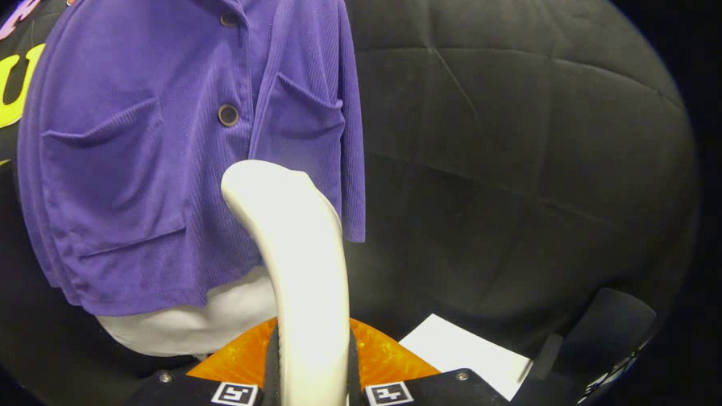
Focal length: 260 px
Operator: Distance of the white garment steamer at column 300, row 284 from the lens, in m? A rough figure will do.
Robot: About 0.11 m.
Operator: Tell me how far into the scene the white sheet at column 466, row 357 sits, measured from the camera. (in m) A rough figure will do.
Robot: About 0.51 m.
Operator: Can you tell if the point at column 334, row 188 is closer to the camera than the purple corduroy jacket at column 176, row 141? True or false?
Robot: False.
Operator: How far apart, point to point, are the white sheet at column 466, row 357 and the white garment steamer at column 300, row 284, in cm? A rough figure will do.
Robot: About 64 cm.
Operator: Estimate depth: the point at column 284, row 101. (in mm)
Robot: About 230 mm.
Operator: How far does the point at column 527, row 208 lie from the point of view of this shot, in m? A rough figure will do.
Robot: About 0.53 m.
